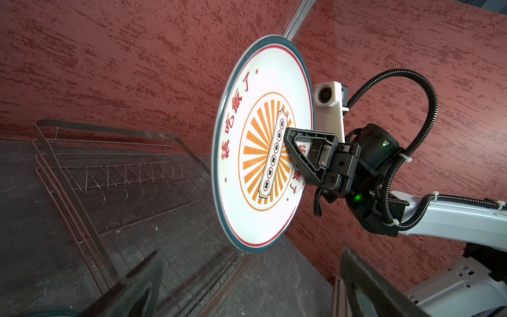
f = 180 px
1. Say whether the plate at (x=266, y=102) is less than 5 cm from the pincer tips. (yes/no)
no
